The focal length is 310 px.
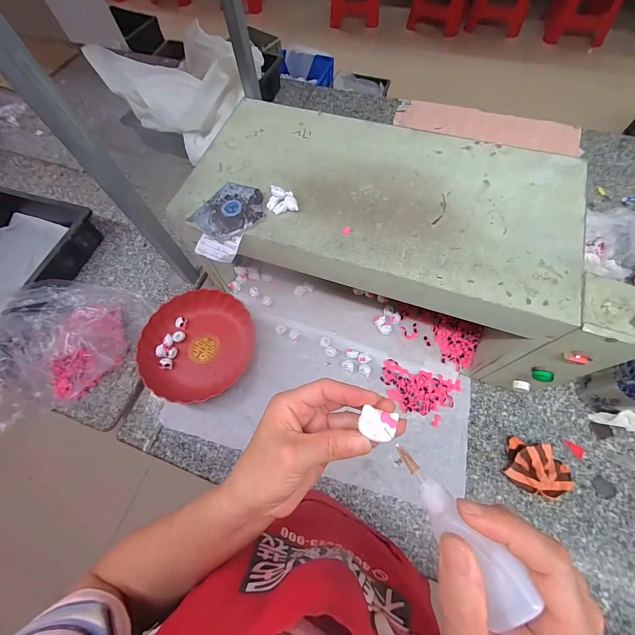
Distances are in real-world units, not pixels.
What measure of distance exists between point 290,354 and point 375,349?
0.184 m

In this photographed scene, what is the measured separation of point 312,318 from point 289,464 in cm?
49.1

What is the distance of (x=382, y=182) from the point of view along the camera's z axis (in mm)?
470

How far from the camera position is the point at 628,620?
477mm

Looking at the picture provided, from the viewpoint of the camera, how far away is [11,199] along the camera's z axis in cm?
85.2

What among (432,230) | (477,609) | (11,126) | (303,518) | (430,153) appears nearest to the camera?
(477,609)

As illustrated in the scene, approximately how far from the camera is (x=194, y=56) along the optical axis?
904 millimetres

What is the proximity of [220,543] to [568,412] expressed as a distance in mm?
673

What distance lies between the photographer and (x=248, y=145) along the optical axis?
0.528 metres

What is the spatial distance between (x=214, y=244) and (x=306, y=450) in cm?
34.1

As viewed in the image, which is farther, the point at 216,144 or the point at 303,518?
the point at 216,144

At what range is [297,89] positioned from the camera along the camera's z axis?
104.6cm

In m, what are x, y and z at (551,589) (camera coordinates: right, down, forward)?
(0.104, 0.121, 0.138)

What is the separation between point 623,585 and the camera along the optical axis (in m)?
0.493

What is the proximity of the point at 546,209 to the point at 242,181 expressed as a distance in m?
0.450

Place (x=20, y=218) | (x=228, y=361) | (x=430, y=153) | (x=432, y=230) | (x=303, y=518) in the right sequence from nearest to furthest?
(x=303, y=518) < (x=432, y=230) < (x=430, y=153) < (x=228, y=361) < (x=20, y=218)

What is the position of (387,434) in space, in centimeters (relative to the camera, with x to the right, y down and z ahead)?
(4.7, 7.9, 20.8)

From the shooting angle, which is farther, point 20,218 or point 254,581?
point 20,218

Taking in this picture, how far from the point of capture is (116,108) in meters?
1.023

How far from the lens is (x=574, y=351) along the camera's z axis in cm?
41.4

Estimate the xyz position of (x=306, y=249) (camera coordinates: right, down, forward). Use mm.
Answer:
(-16, -97, 431)

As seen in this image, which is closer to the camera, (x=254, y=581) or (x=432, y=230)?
(x=254, y=581)

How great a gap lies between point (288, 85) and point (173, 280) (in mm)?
813
